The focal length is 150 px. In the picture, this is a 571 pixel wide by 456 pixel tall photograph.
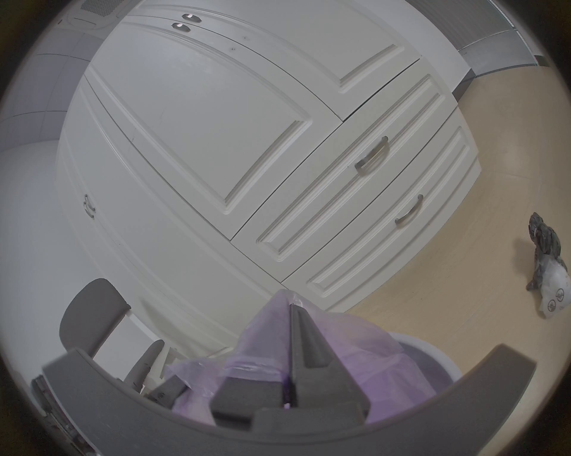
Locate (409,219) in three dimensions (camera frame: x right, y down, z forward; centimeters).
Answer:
(34.2, -2.5, 35.2)

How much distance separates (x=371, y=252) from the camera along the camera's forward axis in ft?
1.274

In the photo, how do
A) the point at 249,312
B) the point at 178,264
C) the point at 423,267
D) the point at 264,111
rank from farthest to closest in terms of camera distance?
1. the point at 249,312
2. the point at 178,264
3. the point at 423,267
4. the point at 264,111

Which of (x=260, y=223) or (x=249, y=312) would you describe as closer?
(x=260, y=223)

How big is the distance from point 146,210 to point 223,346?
2.112ft

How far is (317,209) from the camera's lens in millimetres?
352

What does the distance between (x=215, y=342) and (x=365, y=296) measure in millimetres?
665

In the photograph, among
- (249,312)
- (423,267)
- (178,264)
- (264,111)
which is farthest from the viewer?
(249,312)

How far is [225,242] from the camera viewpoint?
1.281 ft

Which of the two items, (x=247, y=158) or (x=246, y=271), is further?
(x=246, y=271)

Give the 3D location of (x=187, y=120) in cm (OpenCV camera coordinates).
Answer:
(-24.2, -26.7, 29.0)

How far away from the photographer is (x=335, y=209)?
0.353 m

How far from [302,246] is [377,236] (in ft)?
0.664

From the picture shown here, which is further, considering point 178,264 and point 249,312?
point 249,312

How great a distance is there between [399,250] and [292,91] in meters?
0.499

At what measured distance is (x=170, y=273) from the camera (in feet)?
1.436

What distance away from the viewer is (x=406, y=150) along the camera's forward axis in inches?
11.52

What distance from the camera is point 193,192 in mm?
349

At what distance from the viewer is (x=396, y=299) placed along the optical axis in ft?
1.186

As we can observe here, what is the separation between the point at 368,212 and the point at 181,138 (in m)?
0.502

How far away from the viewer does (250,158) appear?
1.059ft

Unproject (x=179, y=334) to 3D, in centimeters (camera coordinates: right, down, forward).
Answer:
(-52.4, 52.6, 57.1)

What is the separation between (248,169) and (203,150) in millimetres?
126
